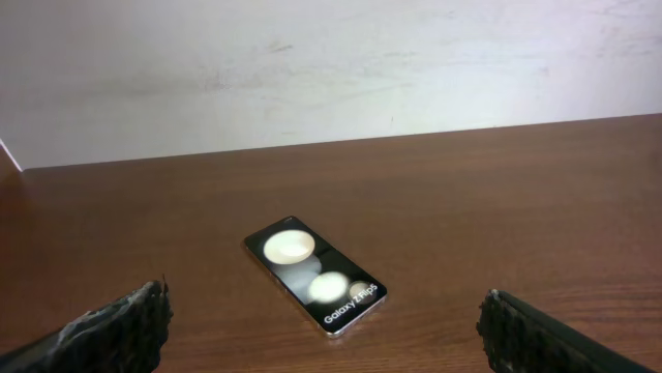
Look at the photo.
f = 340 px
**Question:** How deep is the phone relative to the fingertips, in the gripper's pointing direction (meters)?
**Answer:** 0.169m.

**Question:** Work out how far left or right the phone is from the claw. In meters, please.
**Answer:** Right: 0.003m.

